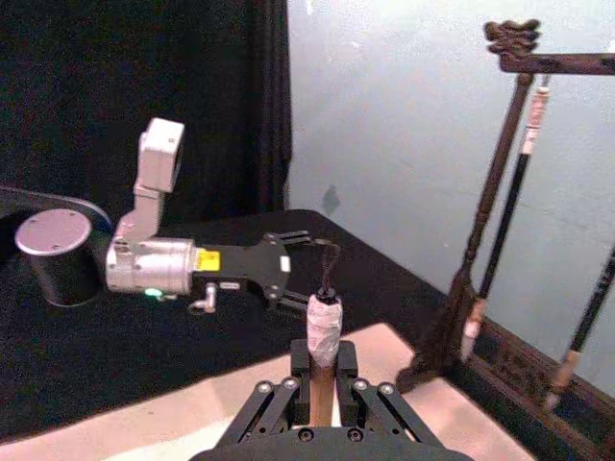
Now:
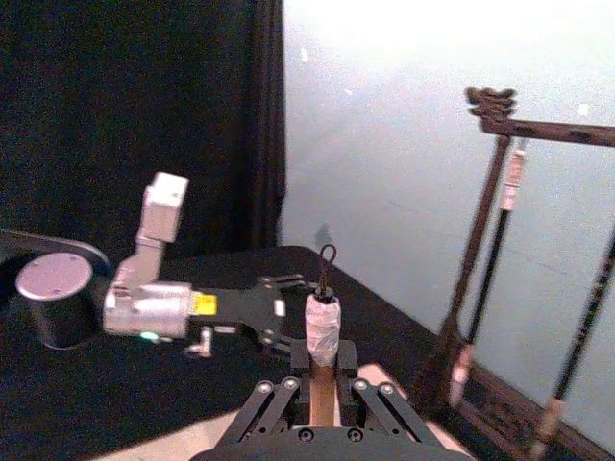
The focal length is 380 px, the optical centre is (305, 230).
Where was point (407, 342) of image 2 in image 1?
[417, 301]
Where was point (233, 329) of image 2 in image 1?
[238, 285]
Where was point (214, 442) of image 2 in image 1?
[223, 396]
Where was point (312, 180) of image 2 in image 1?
[319, 140]
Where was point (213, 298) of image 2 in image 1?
[217, 254]
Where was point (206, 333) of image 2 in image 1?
[210, 289]
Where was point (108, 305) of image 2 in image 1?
[109, 261]
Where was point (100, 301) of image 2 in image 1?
[102, 257]
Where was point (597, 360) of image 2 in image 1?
[613, 315]
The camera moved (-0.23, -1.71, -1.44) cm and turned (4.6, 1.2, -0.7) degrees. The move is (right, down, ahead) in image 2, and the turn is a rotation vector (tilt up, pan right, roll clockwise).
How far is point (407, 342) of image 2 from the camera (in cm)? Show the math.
Match in image 1: (417, 301)
Lens distortion: small
Without the rotation = (417, 301) rotated by (-4.6, -1.2, 0.7) degrees = (409, 334)
Parallax in y = 334 - 342 = -8 px, too small to triangulate
Depth by eye ≈ 58.7 cm
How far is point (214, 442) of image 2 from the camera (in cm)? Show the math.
Match in image 1: (223, 396)
Lens distortion: small
Without the rotation = (223, 396) rotated by (-4.6, -1.2, 0.7) degrees = (209, 434)
Parallax in y = 434 - 442 = -8 px, too small to triangulate
Depth by eye ≈ 39.2 cm
